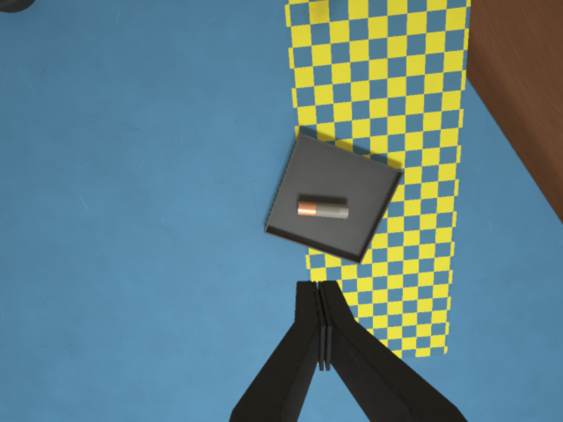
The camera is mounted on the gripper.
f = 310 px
The real-world distance between the battery near (x=322, y=209) and the tray near (x=333, y=185) is approximately 37 mm.
In this photo, of the spot at (x=537, y=58) and the battery near (x=322, y=209), the one closer to the camera is the battery near (x=322, y=209).
The z-distance from the camera to the tray near (x=333, y=185) is 403 mm.
The camera sees the spot at (x=249, y=151) at a depth of 394 mm.
